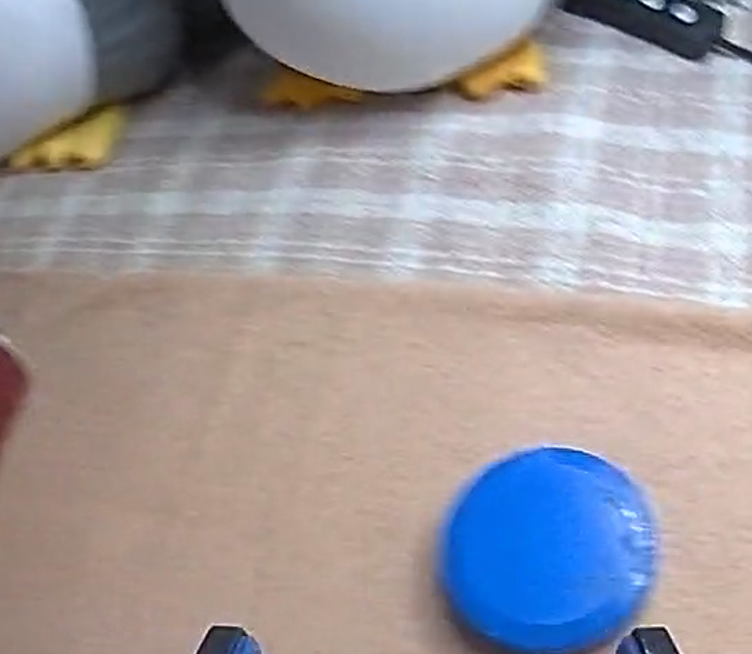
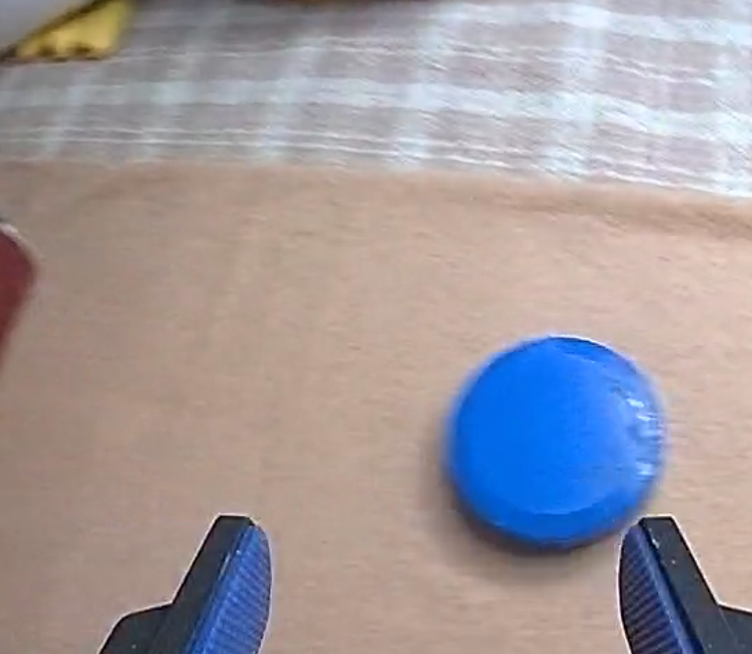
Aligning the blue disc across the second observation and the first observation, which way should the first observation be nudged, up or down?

up

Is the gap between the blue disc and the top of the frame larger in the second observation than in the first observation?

no

